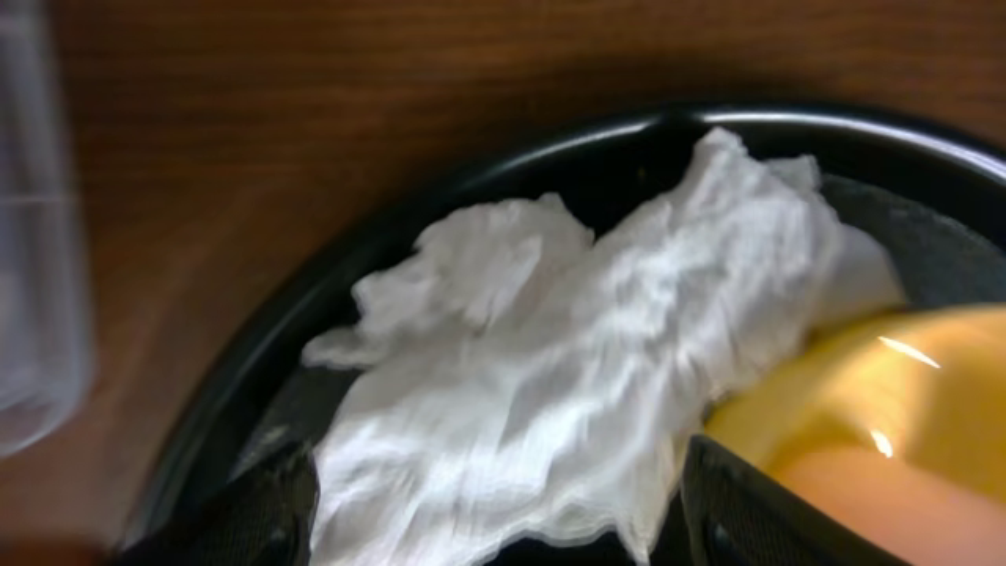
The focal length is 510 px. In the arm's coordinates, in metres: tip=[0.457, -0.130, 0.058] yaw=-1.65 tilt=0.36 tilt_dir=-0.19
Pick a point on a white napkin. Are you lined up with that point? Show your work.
White napkin: at (557, 348)
Spot straight below the gripper: (495, 417)
Offset right in the picture ≈ 0.014 m
Offset up in the picture ≈ 0.017 m
Picture right, in the arm's axes = (cos(yaw), sin(yaw)) = (cos(-1.65), sin(-1.65)) = (-0.079, -0.997)
Picture up, in the arm's axes = (-sin(yaw), cos(yaw)) = (0.997, -0.079)
Move = offset right * picture right + offset up * picture up = 0.014 * (-0.079, -0.997) + 0.017 * (0.997, -0.079) = (0.016, -0.015) m
Target = tip + move = (0.457, -0.130) + (0.016, -0.015) = (0.473, -0.145) m
Length of the move = sqrt(0.016^2 + (-0.015)^2) = 0.022 m
Lined up (within 0.02 m)? 0.022 >= 0.02, so no
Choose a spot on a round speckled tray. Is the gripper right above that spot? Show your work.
Round speckled tray: at (268, 401)
Spot straight below the gripper: (495, 417)
Offset right in the picture ≈ -0.069 m
Offset up in the picture ≈ -0.007 m, after correcting for the viewing angle (in raw pixels, the point is above the landing spot)
Picture right, in the arm's axes = (cos(yaw), sin(yaw)) = (cos(-1.65), sin(-1.65)) = (-0.079, -0.997)
Picture up, in the arm's axes = (-sin(yaw), cos(yaw)) = (0.997, -0.079)
Move = offset right * picture right + offset up * picture up = -0.069 * (-0.079, -0.997) + (-0.007) * (0.997, -0.079) = (-0.002, 0.069) m
Target = tip + move = (0.457, -0.130) + (-0.002, 0.069) = (0.455, -0.061) m
Length of the move = sqrt((-0.002)^2 + 0.069^2) = 0.069 m
Lined up (within 0.02 m)? 0.069 >= 0.02, so no
